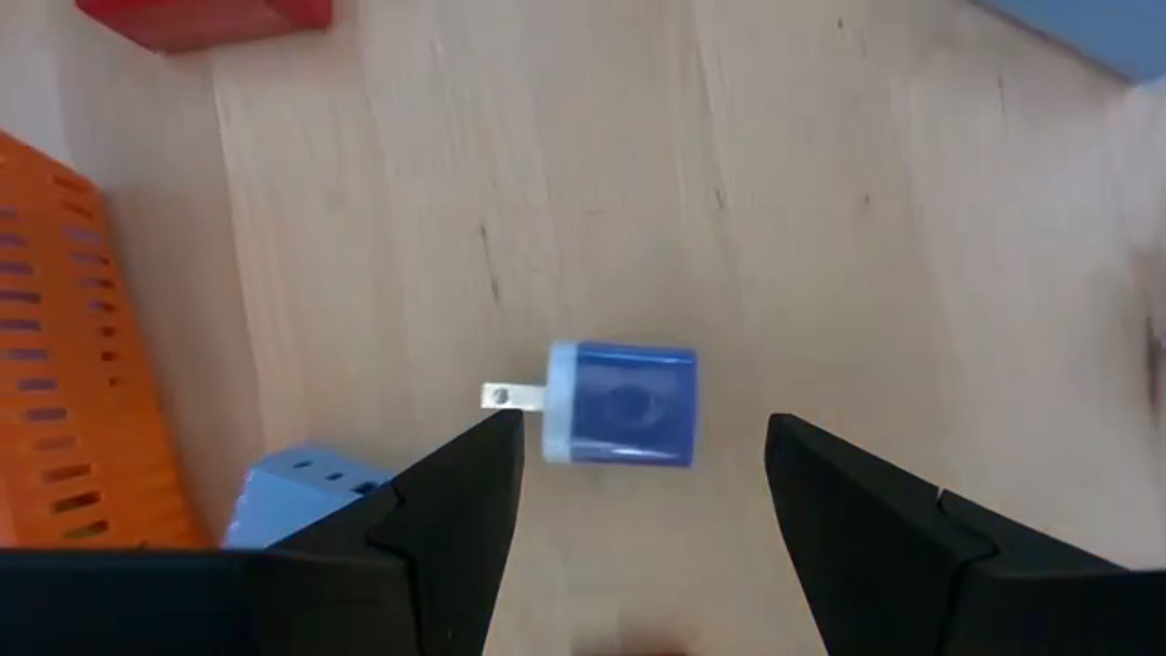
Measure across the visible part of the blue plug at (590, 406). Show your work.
Physical size ~ 2.7 cm
Edges: (588, 461), (593, 343)
Size in pixels = sqrt((593 - 588)**2 + (461 - 343)**2) = 118 px
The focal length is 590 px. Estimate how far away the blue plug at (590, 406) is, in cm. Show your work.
Depth = focal length * physical size / size in pixels = 590 * 2.7 / 118 = 13.5 cm
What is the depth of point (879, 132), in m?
0.15
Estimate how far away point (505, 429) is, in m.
0.10
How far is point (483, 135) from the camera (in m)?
0.16
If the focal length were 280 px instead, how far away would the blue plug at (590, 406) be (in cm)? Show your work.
Depth = focal length * physical size / size in pixels = 280 * 2.7 / 118 = 6.4 cm
